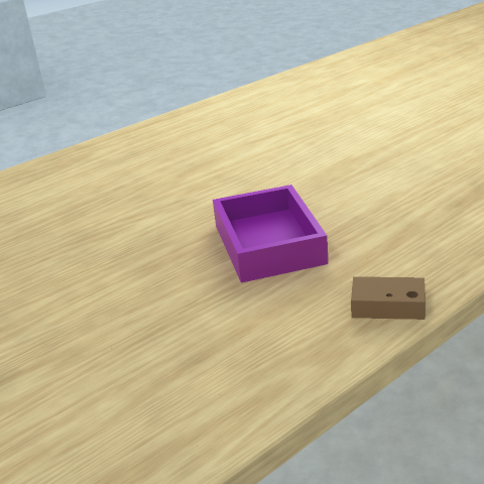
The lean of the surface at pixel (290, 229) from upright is 90°.
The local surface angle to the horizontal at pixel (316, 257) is 90°.
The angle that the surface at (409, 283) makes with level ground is 0°.
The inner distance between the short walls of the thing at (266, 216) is 0.12 m.
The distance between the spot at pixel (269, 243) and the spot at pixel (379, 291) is 0.14 m.
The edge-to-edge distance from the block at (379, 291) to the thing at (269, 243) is 0.06 m.
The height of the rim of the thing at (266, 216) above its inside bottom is 0.03 m.
